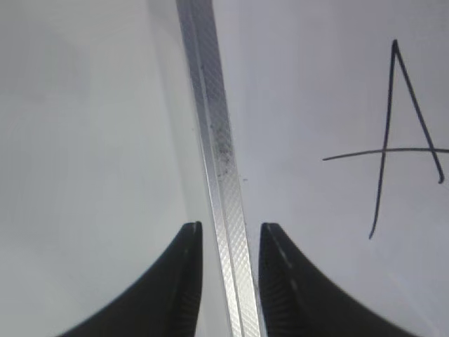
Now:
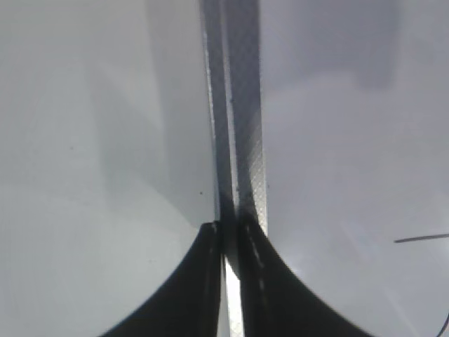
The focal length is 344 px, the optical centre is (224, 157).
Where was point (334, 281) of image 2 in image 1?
[295, 199]
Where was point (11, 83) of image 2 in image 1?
[68, 59]
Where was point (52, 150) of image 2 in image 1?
[94, 104]
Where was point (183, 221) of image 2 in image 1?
[183, 154]
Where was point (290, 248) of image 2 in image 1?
[261, 173]
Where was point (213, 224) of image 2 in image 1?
on the gripper
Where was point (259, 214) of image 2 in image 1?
[236, 145]
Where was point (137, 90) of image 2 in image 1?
[148, 61]
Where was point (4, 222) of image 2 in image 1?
[61, 157]
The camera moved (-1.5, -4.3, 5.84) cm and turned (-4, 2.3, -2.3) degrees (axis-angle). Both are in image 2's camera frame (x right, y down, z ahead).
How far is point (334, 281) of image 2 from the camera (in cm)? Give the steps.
Match in image 1: (295, 199)
Lens distortion: small
Corrected for the turn = (295, 199) rotated by (4, -2.3, 2.3) degrees = (279, 177)
Parallax in y = 177 - 281 = -104 px
Pixels from centre = 177 - 157 = 20 px
Depth = (focal length * move down - pixels from centre * move ahead) / parallax = (344 * (-4.3) - 20 * 5.84) / (-104) = (-1479.2 - 116.8) / (-104) = -1596 / (-104) = 15.3 cm
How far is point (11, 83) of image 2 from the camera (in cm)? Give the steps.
Match in image 1: (68, 59)
Lens distortion: small
Corrected for the turn = (68, 59) rotated by (4, -2.3, 2.3) degrees = (52, 23)
Parallax in y = 23 - 83 = -60 px
Pixels from centre = 23 - 157 = -134 px
Depth = (focal length * move down - pixels from centre * move ahead) / parallax = (344 * (-4.3) - (-134) * 5.84) / (-60) = (-1479.2 - (-782.56)) / (-60) = -696.64 / (-60) = 11.6 cm
